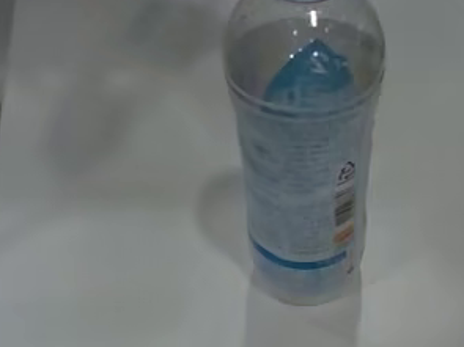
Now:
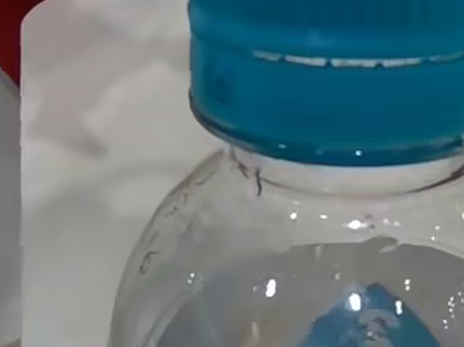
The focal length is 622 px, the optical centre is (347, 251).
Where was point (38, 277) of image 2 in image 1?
[35, 7]
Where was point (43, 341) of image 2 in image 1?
[34, 56]
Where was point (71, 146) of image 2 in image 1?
out of view
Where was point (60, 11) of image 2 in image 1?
out of view
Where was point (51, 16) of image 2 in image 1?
out of view
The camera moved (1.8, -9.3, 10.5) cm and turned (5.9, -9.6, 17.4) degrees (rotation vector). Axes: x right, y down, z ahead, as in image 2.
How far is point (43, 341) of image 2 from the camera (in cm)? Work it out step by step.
Same point in image 1: (34, 56)
Lens distortion: too large to triangulate
Depth by eye ≈ 40.4 cm
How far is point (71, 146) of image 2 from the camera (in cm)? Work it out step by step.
Same point in image 1: out of view, so can't triangulate
Depth by eye ≈ 54.5 cm
